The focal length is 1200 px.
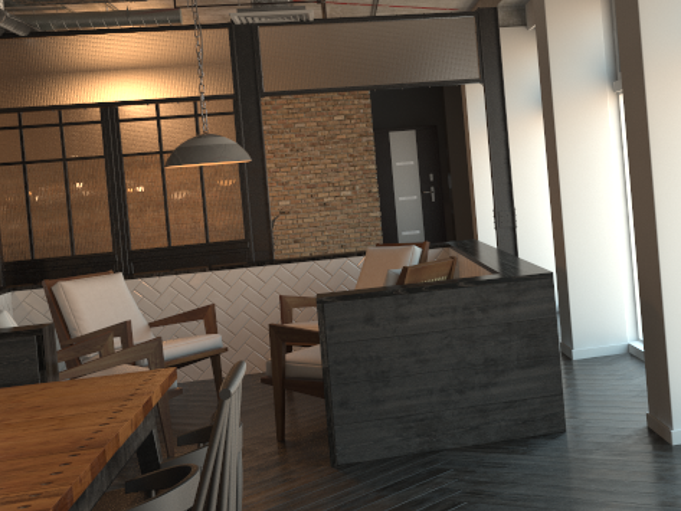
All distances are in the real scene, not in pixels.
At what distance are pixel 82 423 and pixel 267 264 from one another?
599 cm

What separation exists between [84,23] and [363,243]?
5.14 m

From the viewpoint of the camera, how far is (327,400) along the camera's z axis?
20.2ft

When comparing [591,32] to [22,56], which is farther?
[22,56]

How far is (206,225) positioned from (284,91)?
1692 mm

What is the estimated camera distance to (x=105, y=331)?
8218mm

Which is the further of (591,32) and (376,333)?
(591,32)

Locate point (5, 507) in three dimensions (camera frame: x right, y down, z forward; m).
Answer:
(-0.63, 0.49, 2.71)

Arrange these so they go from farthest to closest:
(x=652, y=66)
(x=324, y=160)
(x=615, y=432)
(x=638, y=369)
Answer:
(x=324, y=160), (x=638, y=369), (x=615, y=432), (x=652, y=66)

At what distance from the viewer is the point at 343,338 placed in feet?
20.1

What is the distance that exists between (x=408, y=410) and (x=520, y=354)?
0.61 meters

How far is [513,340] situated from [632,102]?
4.44 feet

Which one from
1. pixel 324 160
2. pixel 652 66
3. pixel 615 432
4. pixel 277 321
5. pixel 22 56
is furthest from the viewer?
pixel 324 160

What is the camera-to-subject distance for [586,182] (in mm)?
8269

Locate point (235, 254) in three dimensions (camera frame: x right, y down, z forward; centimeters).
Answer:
(-86, -2, 1137)

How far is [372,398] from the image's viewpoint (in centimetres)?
615

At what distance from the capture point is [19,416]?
3846mm

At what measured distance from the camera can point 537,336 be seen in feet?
20.1

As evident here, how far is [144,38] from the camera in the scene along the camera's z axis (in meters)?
10.2

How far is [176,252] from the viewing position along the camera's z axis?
11.3 meters

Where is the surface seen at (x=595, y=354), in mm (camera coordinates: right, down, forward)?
(1752, 711, 8327)

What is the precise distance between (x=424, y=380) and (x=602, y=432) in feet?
3.06

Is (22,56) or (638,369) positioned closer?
(638,369)
